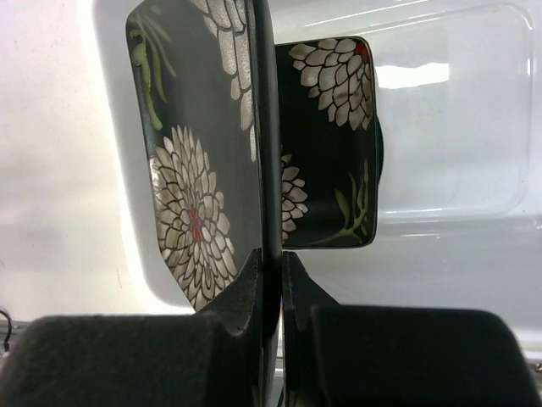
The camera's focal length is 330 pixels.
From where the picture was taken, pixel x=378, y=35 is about 0.335 m away.
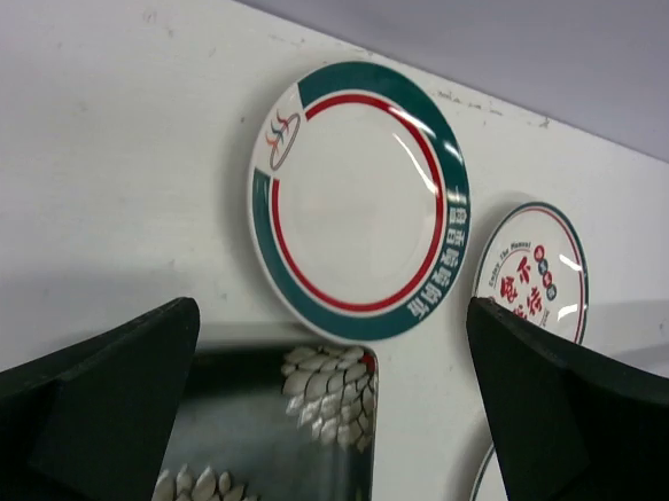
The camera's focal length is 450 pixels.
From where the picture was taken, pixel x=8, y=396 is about 0.071 m away.
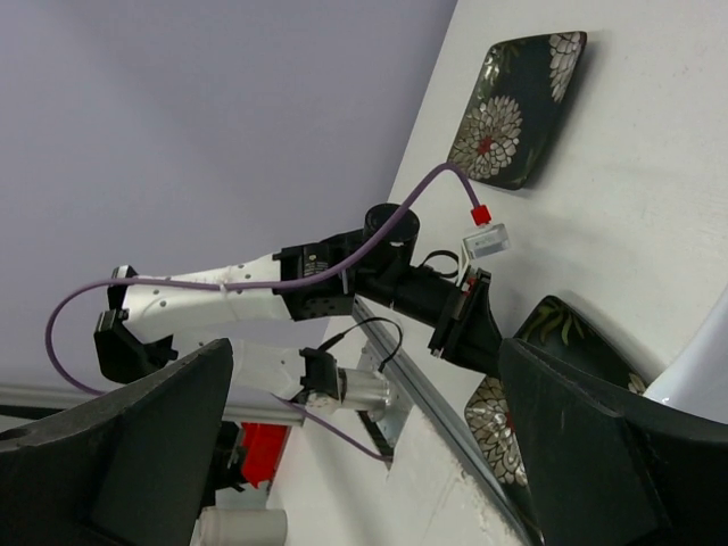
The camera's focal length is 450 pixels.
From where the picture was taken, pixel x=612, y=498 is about 0.080 m away.
